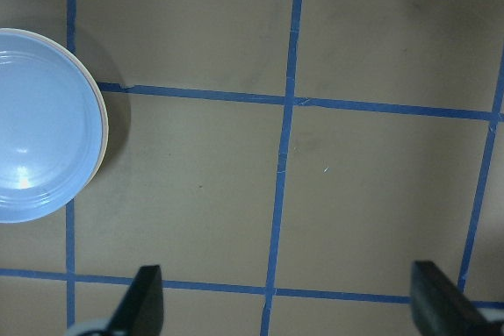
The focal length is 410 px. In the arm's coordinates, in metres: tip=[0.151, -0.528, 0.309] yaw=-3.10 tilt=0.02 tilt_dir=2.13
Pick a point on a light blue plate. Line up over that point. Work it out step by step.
Light blue plate: at (39, 120)
Where the gripper would land: (262, 142)
Error right in the picture: about -0.246 m
Error up in the picture: about 0.033 m
Picture right, in the arm's axes = (cos(yaw), sin(yaw)) = (cos(-3.10), sin(-3.10)) = (-0.999, -0.042)
Picture up, in the arm's axes = (-sin(yaw), cos(yaw)) = (0.042, -0.999)
Move = error right * picture right + error up * picture up = -0.246 * (-0.999, -0.042) + 0.033 * (0.042, -0.999) = (0.247, -0.023) m
Goal = tip + move = (0.151, -0.528) + (0.247, -0.023) = (0.398, -0.551) m
Distance to move = sqrt(0.247^2 + (-0.023)^2) = 0.248 m
Already lined up (within 0.02 m)? 0.248 >= 0.02, so no
